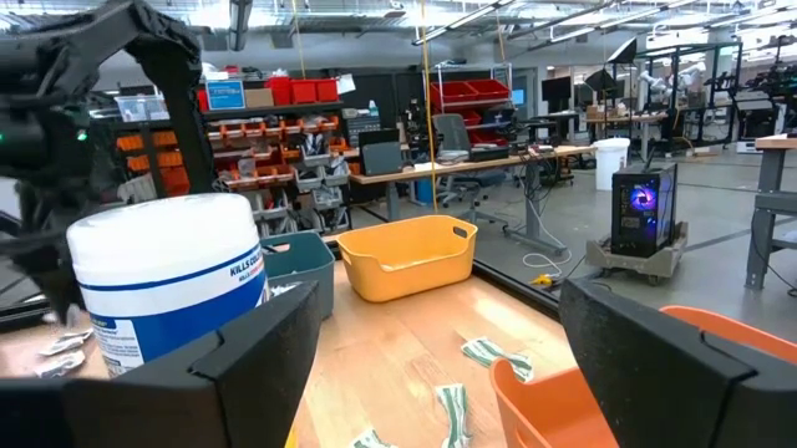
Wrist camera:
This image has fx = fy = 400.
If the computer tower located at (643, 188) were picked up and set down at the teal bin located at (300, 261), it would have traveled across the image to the left.
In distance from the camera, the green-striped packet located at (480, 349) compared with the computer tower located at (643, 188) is closer.
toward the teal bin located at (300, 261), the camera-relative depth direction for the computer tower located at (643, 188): closer
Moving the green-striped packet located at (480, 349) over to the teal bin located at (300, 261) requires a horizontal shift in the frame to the left.
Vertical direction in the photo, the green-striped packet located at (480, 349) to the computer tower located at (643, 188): up.
